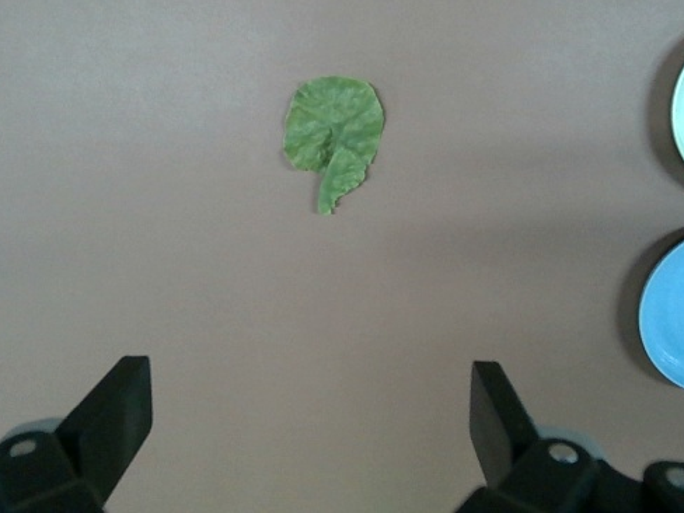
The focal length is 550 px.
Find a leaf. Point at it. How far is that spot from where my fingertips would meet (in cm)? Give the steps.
Where the fingertips would meet: at (312, 388), depth ≈ 16.4 cm
Leaf: at (334, 119), depth ≈ 58.3 cm
Ahead = object depth − fingertip depth = 58.3 − 16.4 = 41.9 cm
Right of the fingertips ≈ -0.3 cm
Down from the fingertips ≈ -12.9 cm
Straight-line distance = √(ahead² + right² + down²) = √(41.9² + (-0.3)² + (-12.9)²) = 43.8 cm
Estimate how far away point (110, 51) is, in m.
0.577
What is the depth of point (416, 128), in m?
0.589
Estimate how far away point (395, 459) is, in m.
0.645
